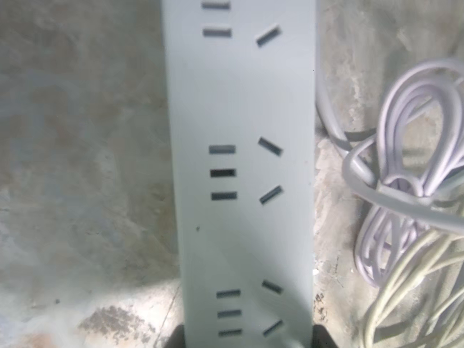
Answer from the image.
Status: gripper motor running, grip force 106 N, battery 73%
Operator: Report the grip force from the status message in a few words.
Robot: 106 N
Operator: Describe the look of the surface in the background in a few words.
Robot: Mottled grey with dark stains
Operator: How far does the arm still need to advance before the fingertips are even with the long white power strip at column 242, row 107 in m?
Robot: It's 0.009 m.
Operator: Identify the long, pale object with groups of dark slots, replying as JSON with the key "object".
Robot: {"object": "power strip"}
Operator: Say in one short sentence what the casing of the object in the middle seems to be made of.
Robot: It seems to be made of hard plastic.
Operator: Is the gripper's aim off the long white power strip at column 242, row 107 by no more than 0.031 m?
Robot: no
